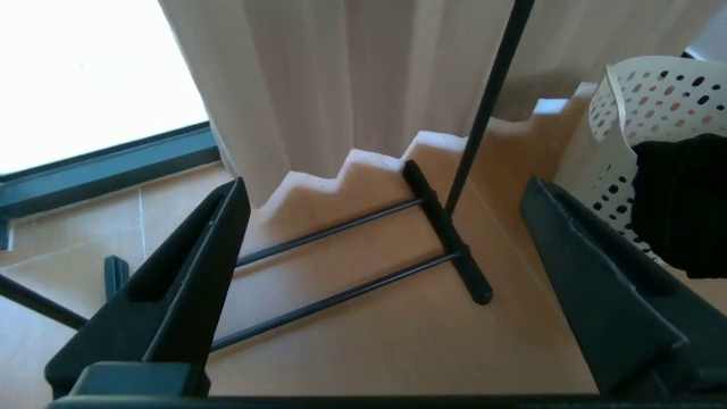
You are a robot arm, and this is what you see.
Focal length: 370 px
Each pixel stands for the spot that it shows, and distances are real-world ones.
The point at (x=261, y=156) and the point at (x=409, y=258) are 425 millimetres apart.
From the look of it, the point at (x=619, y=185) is 691 millimetres from the camera.
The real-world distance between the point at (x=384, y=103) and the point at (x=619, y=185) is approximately 518 millimetres.
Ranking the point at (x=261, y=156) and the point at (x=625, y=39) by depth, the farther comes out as the point at (x=625, y=39).
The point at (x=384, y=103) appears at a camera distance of 896 millimetres.
